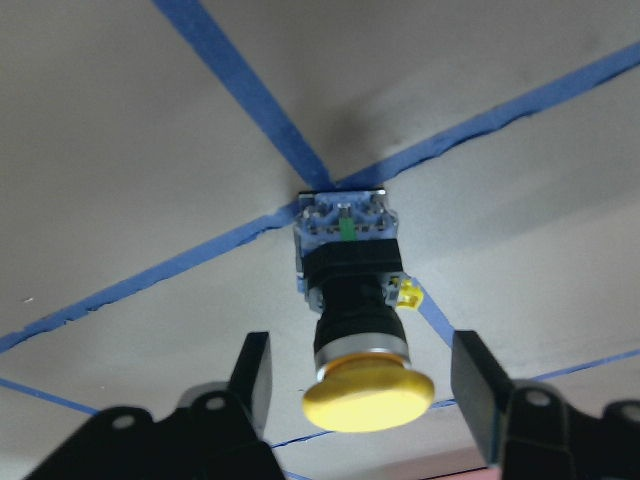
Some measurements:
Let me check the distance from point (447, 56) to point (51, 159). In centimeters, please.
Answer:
about 12.8 cm
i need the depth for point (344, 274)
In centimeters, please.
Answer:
about 14.6 cm
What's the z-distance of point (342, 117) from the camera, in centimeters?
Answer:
about 14.7 cm
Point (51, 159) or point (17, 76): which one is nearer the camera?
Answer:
point (17, 76)
